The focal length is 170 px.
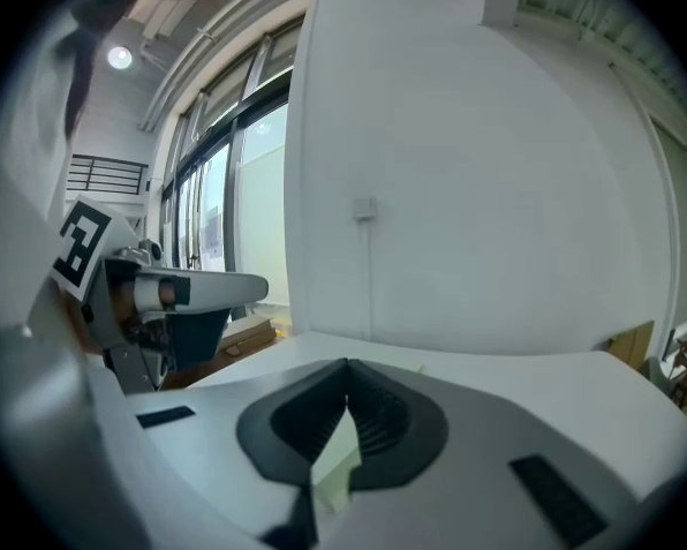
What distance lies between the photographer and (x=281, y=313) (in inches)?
52.52

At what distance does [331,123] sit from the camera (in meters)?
0.642

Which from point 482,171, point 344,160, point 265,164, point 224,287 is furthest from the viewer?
point 265,164

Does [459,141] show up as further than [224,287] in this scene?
Yes

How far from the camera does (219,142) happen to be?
1548mm

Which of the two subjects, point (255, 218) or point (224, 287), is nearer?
point (224, 287)

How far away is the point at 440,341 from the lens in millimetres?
549

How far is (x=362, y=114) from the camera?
58.2 centimetres

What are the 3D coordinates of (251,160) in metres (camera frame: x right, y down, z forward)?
(-0.884, -1.086, 1.376)

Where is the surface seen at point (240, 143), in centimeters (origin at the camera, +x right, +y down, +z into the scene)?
(-109.4, -137.0, 140.7)

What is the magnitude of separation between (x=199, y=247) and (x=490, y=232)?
261.2cm

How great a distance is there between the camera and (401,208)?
0.571 metres

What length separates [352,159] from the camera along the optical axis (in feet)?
2.044

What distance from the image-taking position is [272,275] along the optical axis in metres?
1.331

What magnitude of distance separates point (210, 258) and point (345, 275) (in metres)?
1.782

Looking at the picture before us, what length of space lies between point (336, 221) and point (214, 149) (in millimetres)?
2281

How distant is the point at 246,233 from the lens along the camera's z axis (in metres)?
1.435

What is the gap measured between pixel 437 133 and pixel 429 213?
325mm

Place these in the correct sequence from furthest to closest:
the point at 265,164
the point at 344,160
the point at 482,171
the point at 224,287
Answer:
the point at 265,164, the point at 344,160, the point at 482,171, the point at 224,287

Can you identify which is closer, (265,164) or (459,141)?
(459,141)

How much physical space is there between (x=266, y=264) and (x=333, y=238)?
88.5 centimetres

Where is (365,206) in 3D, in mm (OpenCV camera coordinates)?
(80, -245, 598)

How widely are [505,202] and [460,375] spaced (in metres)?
0.564
